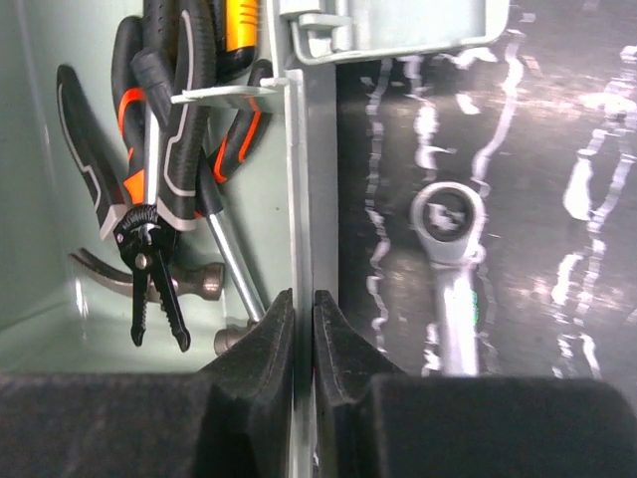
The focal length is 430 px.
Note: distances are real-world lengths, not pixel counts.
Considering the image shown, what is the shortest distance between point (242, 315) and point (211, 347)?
0.027 m

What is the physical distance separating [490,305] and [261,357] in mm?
164

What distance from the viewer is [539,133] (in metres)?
0.194

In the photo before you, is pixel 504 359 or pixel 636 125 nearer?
pixel 636 125

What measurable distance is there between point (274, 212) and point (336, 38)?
127 millimetres

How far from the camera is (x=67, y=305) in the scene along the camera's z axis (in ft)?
0.881

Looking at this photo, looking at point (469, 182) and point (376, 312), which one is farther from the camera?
point (376, 312)

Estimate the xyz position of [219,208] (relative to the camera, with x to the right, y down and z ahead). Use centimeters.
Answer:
(-5.1, -1.5, 22.0)

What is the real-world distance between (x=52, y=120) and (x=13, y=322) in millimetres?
118

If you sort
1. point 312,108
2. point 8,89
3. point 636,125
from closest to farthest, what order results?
1. point 312,108
2. point 636,125
3. point 8,89

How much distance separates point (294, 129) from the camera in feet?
0.381

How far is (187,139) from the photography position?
19.0 centimetres

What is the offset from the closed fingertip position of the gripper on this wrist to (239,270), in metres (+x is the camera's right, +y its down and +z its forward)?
(-0.032, -0.002, 0.084)

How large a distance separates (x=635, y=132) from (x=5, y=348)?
0.327m

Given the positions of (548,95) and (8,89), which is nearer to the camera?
(548,95)

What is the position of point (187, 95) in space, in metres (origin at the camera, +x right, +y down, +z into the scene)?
(-0.051, -0.056, 0.167)

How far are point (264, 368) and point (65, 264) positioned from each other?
23.8 centimetres

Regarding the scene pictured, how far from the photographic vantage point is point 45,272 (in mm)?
254

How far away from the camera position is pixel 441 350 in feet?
0.754

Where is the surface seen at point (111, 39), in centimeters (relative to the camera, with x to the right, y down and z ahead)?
(-11.0, -10.6, 22.6)

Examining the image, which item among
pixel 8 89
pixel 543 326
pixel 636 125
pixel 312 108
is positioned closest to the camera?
pixel 312 108

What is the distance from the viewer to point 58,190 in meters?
0.257

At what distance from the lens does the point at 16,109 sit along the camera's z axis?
0.238 m

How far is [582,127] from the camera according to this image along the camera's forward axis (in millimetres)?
189

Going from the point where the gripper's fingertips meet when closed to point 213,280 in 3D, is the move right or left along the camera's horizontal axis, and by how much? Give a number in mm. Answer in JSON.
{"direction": "left", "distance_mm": 47}

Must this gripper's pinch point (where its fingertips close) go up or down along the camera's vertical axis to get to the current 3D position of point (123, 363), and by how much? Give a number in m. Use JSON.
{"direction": "down", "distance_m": 0.055}

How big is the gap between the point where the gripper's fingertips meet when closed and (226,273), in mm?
106
